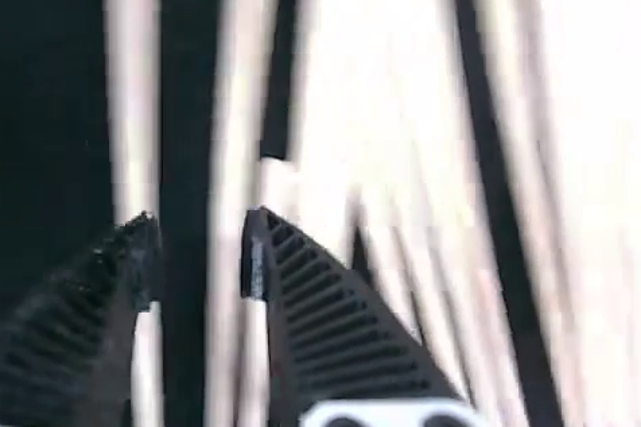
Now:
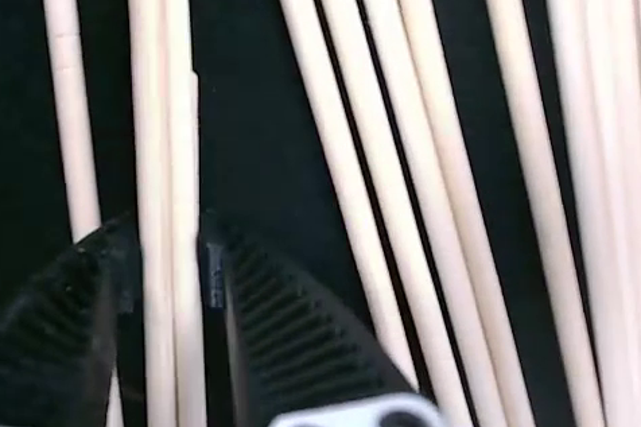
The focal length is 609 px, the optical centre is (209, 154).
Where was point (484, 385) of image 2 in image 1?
[461, 292]
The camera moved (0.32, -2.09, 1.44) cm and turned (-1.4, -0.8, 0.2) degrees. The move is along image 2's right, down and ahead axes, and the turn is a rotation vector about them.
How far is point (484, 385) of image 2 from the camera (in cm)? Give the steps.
In image 1: (461, 292)
Lens distortion: small
Corrected for the turn = (461, 292) rotated by (1.4, 0.8, -0.2) degrees = (470, 276)
Shift in y = 276 - 385 = -109 px
Pixels from centre = 276 - 154 = 122 px
Depth = (focal length × move down - pixels from centre × move ahead) / shift = (609 × (-2.09) - 122 × 1.44) / (-109) = (-1272.81 - 175.68) / (-109) = -1448.49 / (-109) = 13.3 cm
